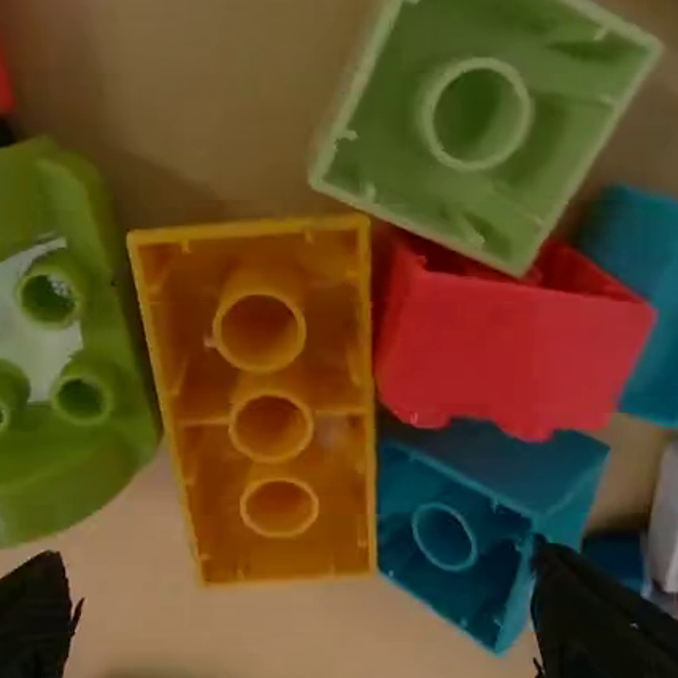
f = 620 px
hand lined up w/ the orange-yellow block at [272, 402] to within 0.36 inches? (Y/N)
N
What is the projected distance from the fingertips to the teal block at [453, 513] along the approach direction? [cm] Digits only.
2.2
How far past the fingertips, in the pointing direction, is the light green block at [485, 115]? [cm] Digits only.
1.9
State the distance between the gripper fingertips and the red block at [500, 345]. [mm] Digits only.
46
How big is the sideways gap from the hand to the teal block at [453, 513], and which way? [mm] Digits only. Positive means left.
-28
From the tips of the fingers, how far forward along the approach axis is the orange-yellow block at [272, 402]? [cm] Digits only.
2.0
